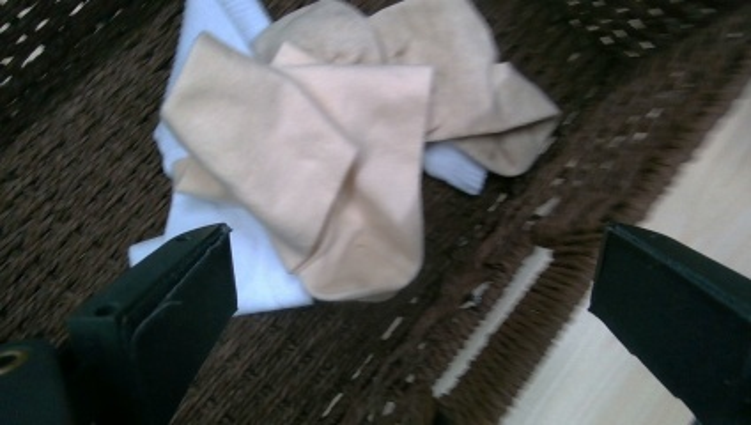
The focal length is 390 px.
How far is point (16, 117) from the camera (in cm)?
20.7
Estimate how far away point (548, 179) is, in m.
0.194
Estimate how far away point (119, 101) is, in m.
0.215
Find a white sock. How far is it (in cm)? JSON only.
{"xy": [449, 165], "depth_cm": 22.0}
